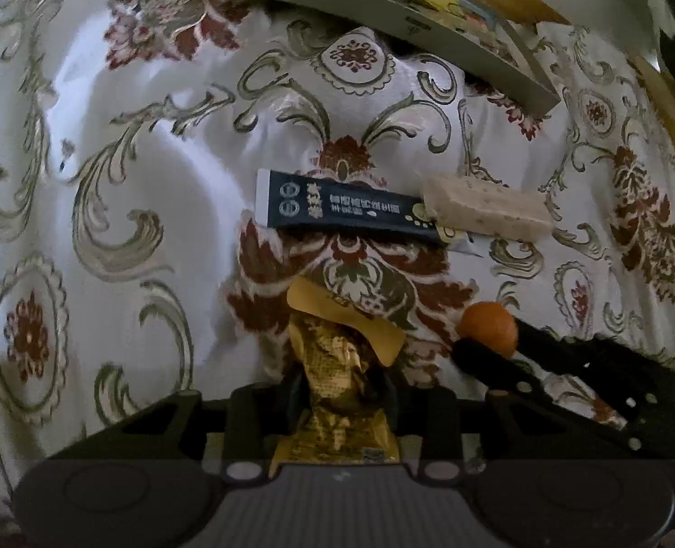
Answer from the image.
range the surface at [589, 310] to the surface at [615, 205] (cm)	16.5
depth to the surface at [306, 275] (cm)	19.5
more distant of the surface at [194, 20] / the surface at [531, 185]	surface at [531, 185]
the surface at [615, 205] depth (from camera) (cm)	29.3
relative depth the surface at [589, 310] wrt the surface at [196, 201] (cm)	5.9
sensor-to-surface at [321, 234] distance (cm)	21.0
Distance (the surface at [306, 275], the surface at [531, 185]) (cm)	25.9
